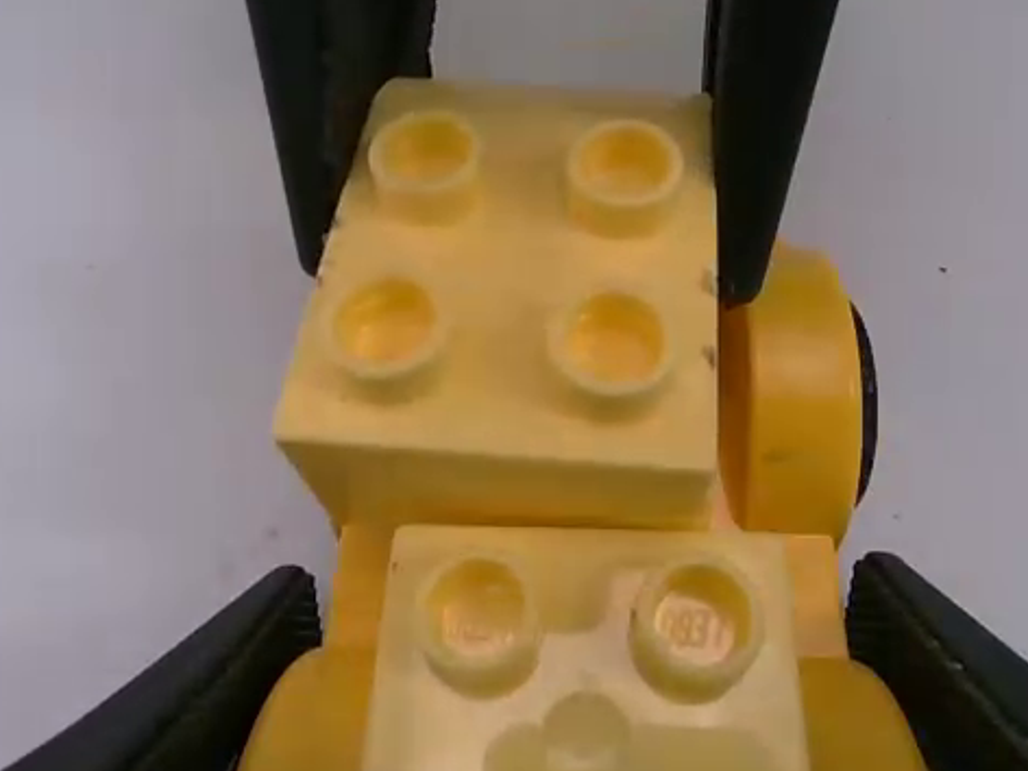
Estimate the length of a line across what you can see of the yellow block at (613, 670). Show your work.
Physical span: about 3.2 cm
Endpoints: (375, 670), (798, 670)
Span in pixels = 798 - 375 = 423 px
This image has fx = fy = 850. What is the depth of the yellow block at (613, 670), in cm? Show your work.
Depth = focal length * physical span / span in pixels = 850 * 3.2 / 423 = 6.4 cm
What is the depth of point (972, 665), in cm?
6.7
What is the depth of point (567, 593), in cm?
6.7
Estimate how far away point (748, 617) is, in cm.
6.4
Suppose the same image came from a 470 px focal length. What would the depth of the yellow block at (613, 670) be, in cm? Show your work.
Depth = focal length * physical span / span in pixels = 470 * 3.2 / 423 = 3.6 cm
